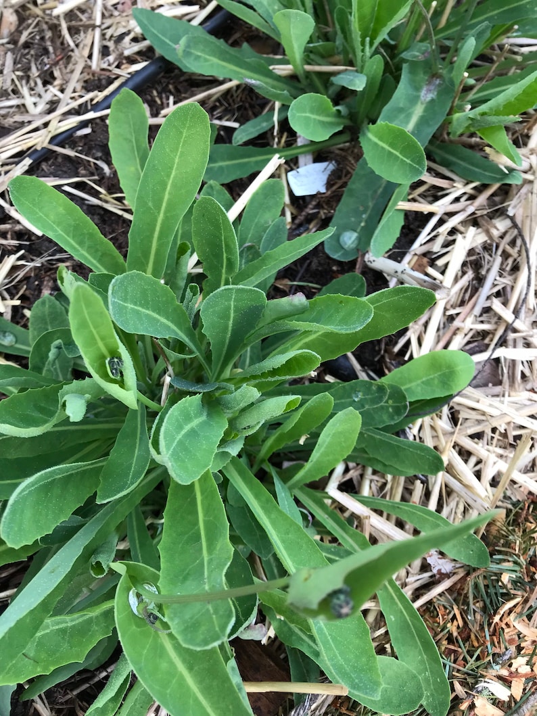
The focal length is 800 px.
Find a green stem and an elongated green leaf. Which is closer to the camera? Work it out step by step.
Green stem: pixel (214, 594), depth ≈ 30.6 cm
Elongated green leaf: pixel (368, 569), depth ≈ 24.9 cm
Depths: 24.9 < 30.6
Closer to the camera: elongated green leaf
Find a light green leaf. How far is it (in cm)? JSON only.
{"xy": [195, 561], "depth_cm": 38.5}
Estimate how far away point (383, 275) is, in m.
0.575
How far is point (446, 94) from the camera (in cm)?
54.2
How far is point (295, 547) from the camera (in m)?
0.411
